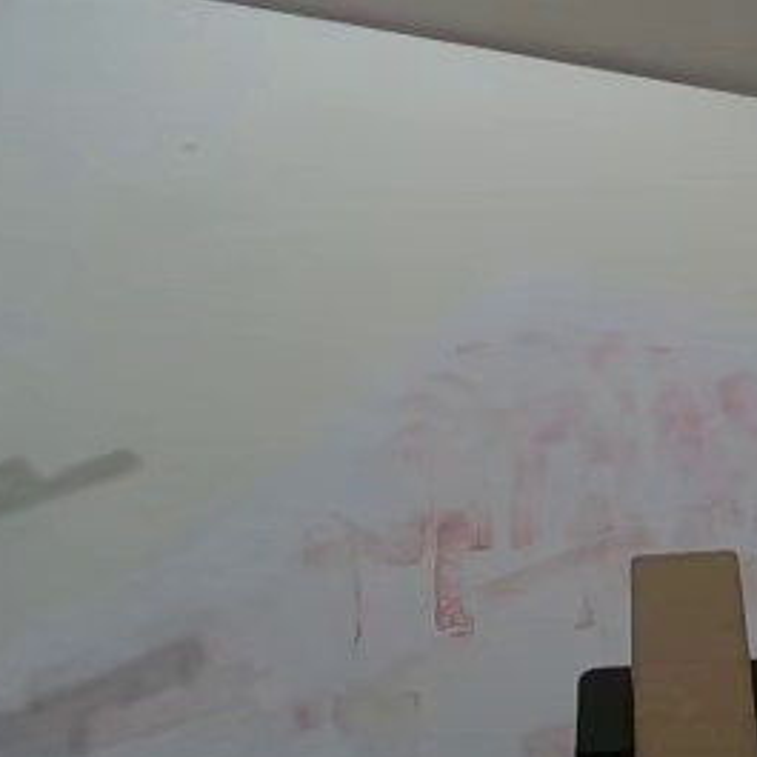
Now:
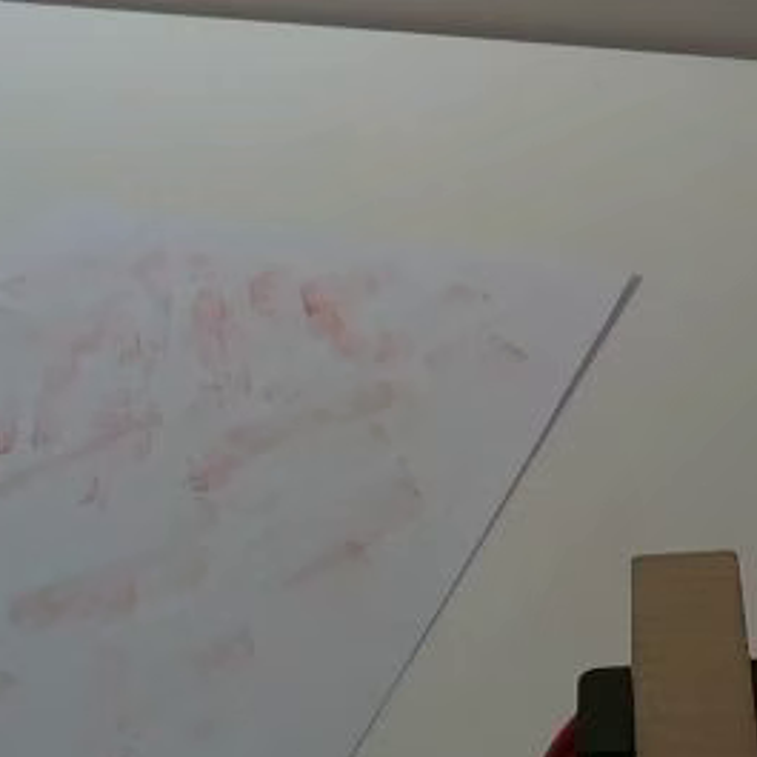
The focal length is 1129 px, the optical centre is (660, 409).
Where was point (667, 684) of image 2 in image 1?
moved
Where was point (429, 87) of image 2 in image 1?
out of view
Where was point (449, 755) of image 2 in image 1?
out of view
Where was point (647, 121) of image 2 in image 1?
out of view
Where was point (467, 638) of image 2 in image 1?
out of view
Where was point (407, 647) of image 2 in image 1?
out of view
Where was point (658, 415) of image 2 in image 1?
out of view
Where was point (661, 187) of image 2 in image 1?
out of view
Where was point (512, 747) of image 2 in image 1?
out of view
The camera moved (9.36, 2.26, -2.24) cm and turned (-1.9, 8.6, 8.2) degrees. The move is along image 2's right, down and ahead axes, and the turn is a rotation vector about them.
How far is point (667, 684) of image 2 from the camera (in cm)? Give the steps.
Match in image 1: it moved, so can't triangulate
Estimated depth ≈ 16.9 cm
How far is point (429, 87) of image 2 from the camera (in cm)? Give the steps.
Match in image 1: out of view, so can't triangulate
Estimated depth ≈ 43.9 cm
